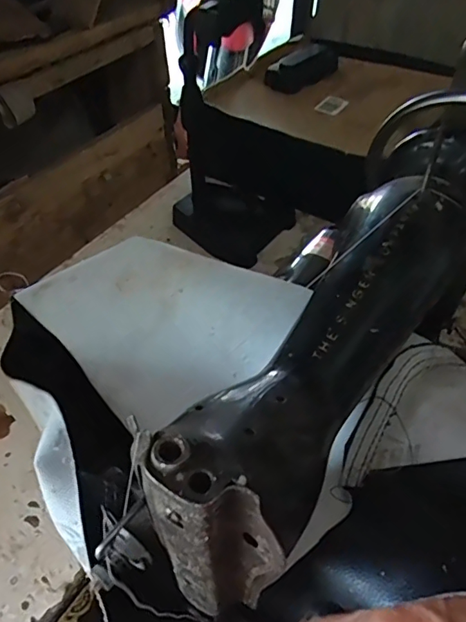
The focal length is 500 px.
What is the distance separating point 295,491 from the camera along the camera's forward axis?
19.7cm

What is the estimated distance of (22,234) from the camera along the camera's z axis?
2.103 ft

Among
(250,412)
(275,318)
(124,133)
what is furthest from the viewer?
(124,133)

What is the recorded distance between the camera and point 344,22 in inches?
31.79

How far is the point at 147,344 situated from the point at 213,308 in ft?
0.19

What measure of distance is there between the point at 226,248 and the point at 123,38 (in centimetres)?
34.4

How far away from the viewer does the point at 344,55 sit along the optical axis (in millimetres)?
683

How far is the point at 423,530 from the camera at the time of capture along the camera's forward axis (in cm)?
25.3

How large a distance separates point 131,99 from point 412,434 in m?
0.66

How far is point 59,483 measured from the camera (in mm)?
255

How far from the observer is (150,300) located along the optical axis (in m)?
0.37

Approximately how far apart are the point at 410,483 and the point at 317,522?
0.212ft

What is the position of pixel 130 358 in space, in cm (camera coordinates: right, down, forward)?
(-7.6, 3.5, 36.9)

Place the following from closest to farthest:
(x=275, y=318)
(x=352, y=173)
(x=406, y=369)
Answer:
1. (x=406, y=369)
2. (x=275, y=318)
3. (x=352, y=173)

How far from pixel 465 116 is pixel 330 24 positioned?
59.9cm

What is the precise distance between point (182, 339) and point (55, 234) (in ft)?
1.34

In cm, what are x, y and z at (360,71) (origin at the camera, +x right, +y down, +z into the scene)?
(16.7, -31.4, 65.1)

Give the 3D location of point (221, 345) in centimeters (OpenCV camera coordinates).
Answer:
(-0.8, 2.4, 34.0)

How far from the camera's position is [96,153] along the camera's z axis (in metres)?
0.70

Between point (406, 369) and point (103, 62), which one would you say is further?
point (103, 62)

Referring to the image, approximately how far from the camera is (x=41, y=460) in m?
0.26

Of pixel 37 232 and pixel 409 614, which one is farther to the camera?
pixel 37 232

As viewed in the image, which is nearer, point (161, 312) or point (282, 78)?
point (161, 312)
